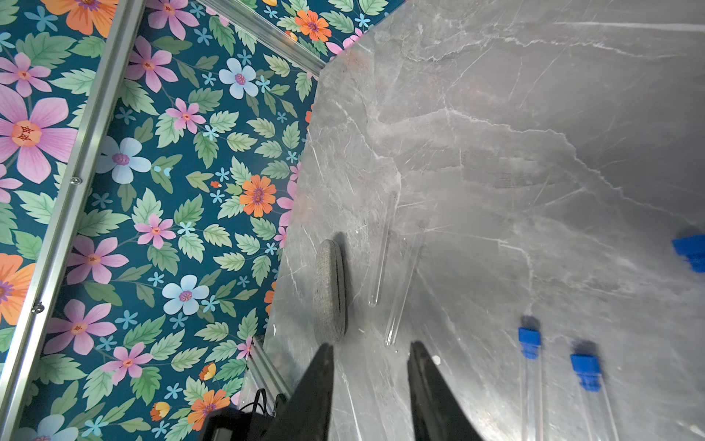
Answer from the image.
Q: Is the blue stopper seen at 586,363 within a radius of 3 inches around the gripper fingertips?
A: no
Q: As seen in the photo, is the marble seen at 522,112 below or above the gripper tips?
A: above
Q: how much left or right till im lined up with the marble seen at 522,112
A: right 6.4 inches
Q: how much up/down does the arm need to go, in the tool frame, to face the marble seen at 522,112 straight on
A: up 2.5 inches
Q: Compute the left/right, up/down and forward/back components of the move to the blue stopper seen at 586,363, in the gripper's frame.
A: right 6.2 inches, then down 3.1 inches, then forward 2.0 inches
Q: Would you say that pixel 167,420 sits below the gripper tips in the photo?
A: yes
